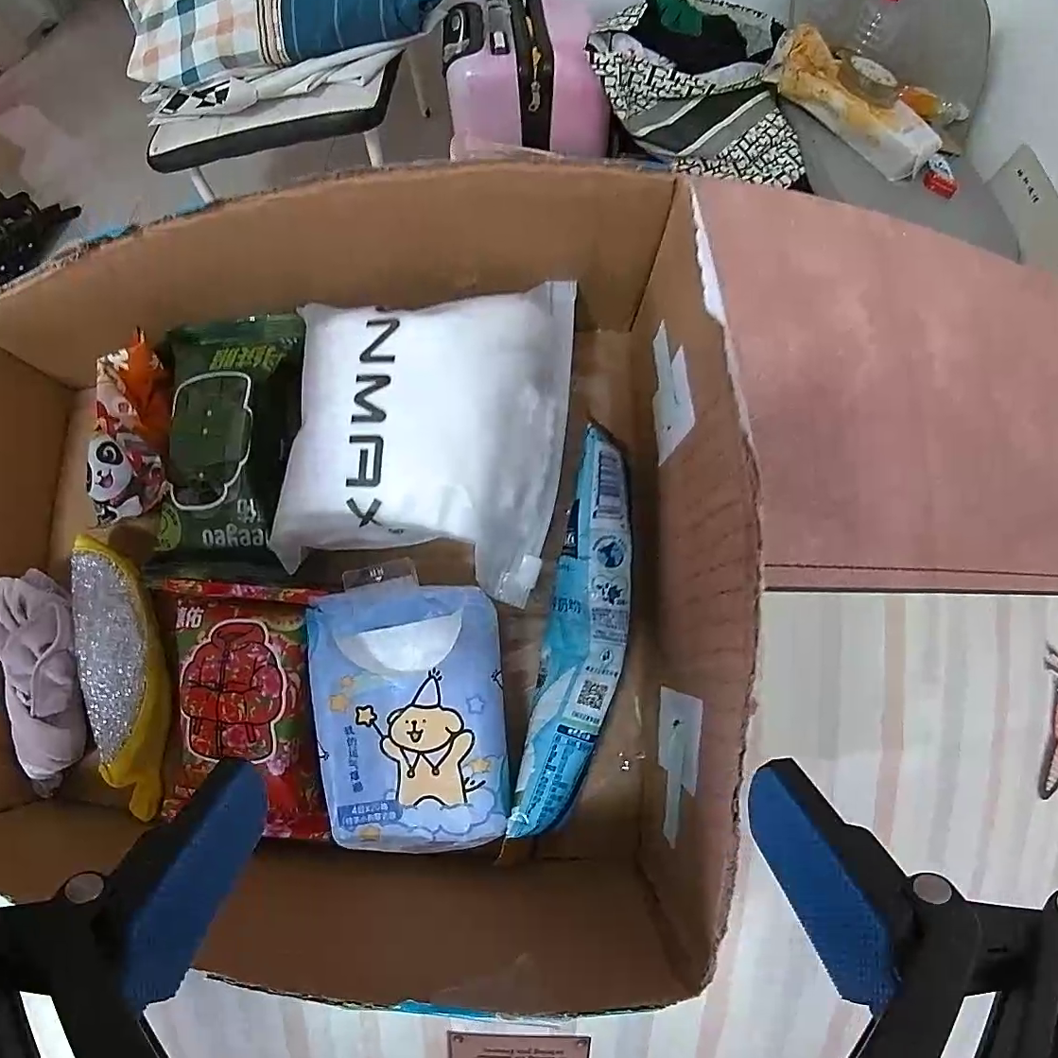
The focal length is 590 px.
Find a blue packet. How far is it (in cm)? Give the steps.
Location: (586, 635)
Edge pixels: (549, 829), (621, 452)
Apparent span = √((621 − 549)² + (829 − 452)²) = 384 px
True span ≈ 14.4 cm
Depth = focal length × true span ÷ apparent span = 590 × 14.4 ÷ 384 = 22.1 cm
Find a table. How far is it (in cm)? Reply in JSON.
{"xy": [983, 427], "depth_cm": 24.3}
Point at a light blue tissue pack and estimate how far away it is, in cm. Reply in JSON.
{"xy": [407, 711], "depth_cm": 21.0}
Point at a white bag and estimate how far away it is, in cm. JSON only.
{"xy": [435, 427], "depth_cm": 18.8}
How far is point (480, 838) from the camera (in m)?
0.201
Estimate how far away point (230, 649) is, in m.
0.217
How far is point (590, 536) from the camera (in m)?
0.209
